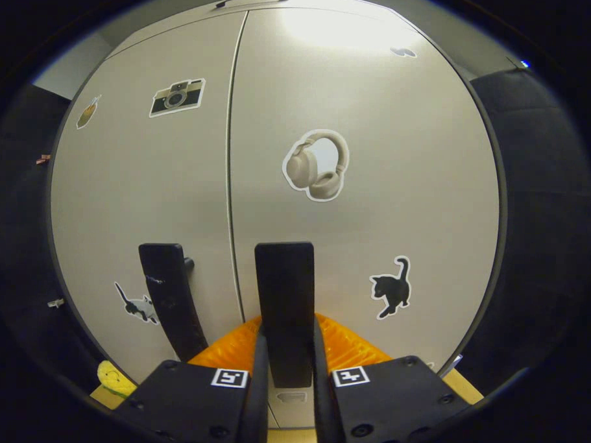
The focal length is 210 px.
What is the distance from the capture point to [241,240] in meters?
0.140

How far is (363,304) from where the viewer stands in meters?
0.155

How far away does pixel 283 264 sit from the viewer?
104 mm

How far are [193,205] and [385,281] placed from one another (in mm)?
163

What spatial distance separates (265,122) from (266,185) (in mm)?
54

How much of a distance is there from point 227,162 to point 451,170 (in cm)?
19.3

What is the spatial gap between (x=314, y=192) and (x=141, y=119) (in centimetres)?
17.4

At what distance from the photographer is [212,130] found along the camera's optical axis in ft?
0.440

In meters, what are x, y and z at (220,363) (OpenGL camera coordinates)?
(-0.034, -0.076, -0.072)

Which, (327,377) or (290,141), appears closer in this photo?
(327,377)

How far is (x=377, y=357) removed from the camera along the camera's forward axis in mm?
74

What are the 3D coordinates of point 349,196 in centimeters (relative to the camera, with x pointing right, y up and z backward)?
(3.9, 2.0, -14.6)

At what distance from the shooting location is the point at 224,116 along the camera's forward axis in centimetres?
13.3

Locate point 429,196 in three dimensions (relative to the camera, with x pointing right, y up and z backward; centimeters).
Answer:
(11.4, 2.4, -14.9)

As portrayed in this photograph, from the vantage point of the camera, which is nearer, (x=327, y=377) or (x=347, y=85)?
(x=327, y=377)

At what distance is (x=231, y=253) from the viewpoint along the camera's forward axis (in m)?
0.141

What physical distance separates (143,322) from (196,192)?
160mm

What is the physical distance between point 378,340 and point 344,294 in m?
0.076

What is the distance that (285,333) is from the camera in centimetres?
10.6

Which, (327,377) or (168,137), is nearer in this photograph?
(327,377)

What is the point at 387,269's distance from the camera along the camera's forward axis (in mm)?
154
